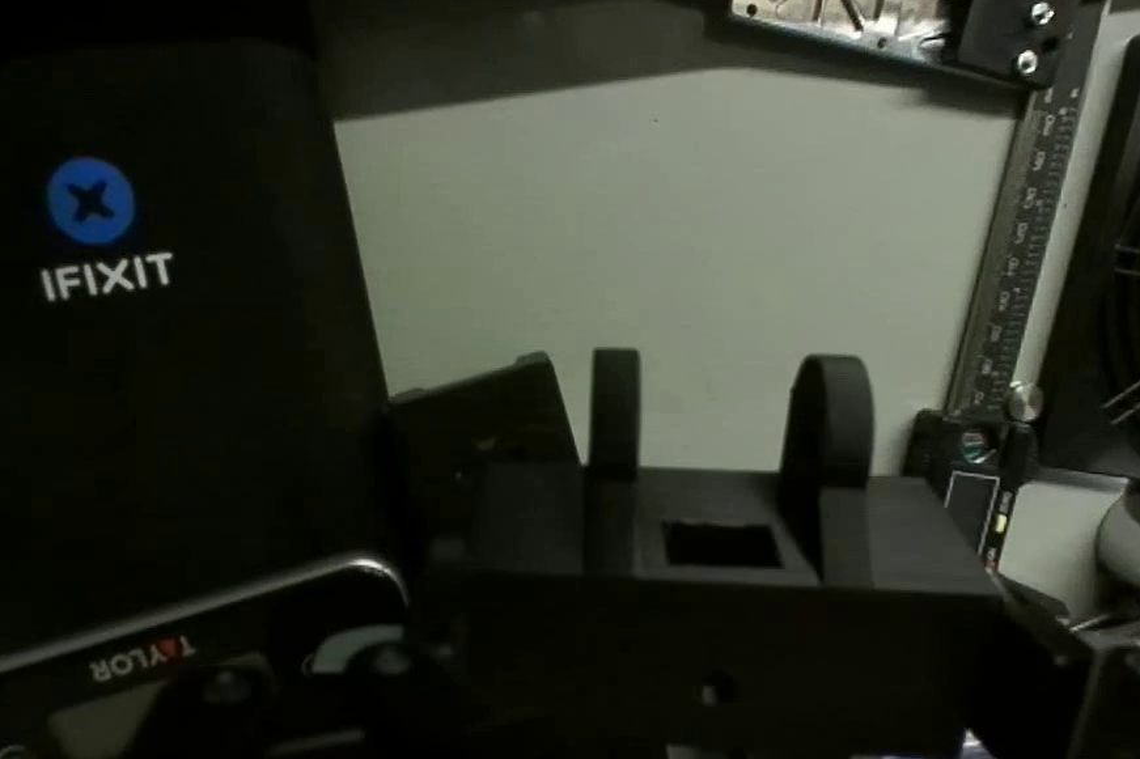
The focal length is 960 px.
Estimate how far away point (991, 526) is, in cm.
29.3
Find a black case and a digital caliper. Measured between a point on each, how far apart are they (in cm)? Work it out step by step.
Black case: at (107, 406), depth ≈ 26.0 cm
Digital caliper: at (1018, 249), depth ≈ 28.3 cm
Offset across the image ≈ 26.3 cm
Depth offset = 28.3 - 26.0 = 2.3 cm
Total distance = √(offset across the image² + depth offset²) = √(26.3² + 2.3²) = 26.4 cm
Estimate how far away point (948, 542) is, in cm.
14.9
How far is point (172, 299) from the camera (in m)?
0.255
